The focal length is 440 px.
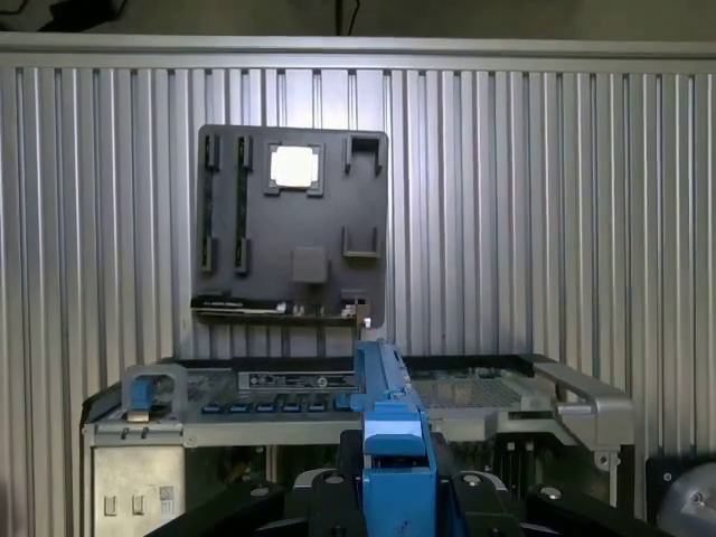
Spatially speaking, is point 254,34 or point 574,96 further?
point 254,34

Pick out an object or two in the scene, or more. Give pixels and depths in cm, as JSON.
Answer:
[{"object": "holder", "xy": [326, 214], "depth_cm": 47.9}, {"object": "disk", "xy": [386, 415], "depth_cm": 12.6}, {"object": "chip", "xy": [293, 168], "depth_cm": 46.4}, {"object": "case wall", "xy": [582, 392], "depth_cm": 35.4}, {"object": "ribbed table", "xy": [537, 224], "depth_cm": 50.0}]

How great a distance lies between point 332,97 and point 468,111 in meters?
0.153

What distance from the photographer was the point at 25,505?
18.87 inches

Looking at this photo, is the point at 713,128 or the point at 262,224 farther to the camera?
the point at 713,128

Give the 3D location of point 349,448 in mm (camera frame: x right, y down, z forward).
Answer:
(-2, 50, 127)

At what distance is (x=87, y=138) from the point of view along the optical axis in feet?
1.554

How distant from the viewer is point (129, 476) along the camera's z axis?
12.55 inches

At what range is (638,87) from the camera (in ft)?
1.668

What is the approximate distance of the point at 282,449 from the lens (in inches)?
18.48

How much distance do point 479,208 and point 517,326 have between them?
14.0 cm

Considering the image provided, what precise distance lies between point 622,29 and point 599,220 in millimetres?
1247

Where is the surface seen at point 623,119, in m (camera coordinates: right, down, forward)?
(0.312, -0.181, 0.509)

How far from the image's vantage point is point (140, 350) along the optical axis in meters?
0.478

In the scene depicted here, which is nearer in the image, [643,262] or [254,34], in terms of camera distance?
[643,262]

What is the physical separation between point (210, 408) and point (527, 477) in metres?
0.357

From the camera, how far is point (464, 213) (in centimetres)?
49.5

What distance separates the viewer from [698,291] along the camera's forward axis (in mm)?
513
